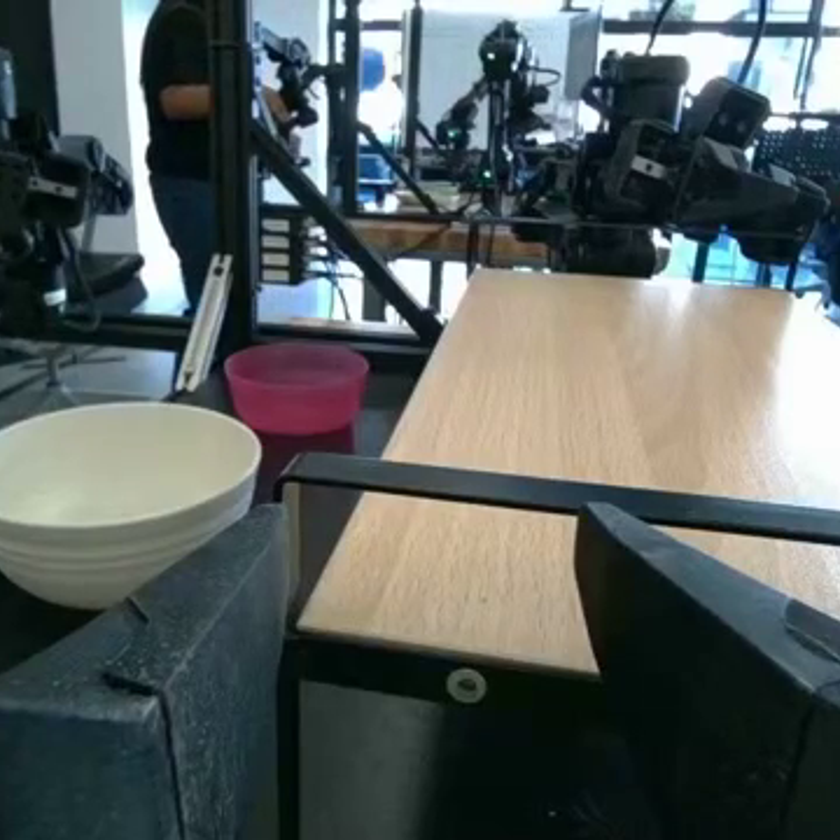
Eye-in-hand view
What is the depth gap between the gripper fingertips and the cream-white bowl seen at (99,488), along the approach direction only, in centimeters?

33.7 cm

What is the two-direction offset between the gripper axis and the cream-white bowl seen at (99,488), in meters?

left 0.186 m / down 0.151 m

